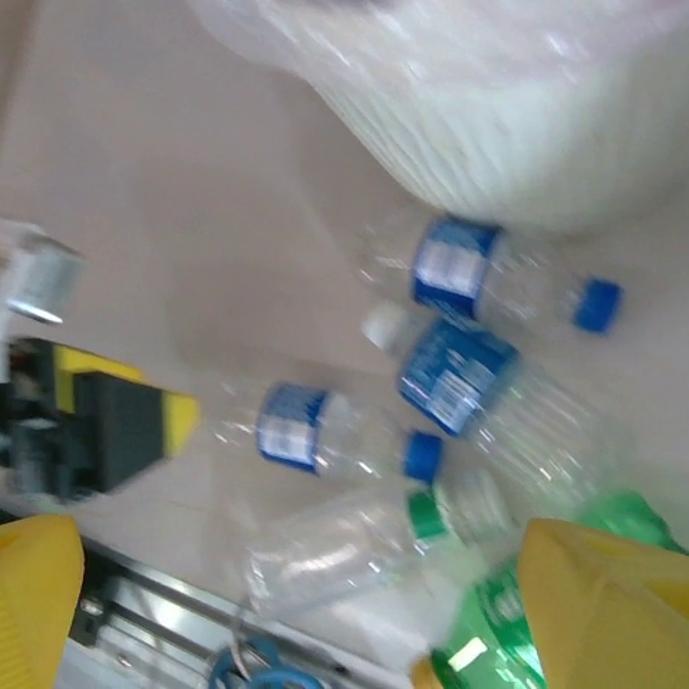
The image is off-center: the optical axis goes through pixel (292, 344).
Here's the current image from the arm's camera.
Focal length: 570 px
### Give me the position of the blue label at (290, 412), taking the gripper's closed fingertip point as the reference, in cm along the camera axes (x right, y down, z forward).
(-0.3, 1.0, 26.8)

### How far and in which direction is the green bottle from the gripper's fingertips? Give it as x, y, z in cm using camera axes x right, y down, z forward.
(9.9, 12.5, 19.3)

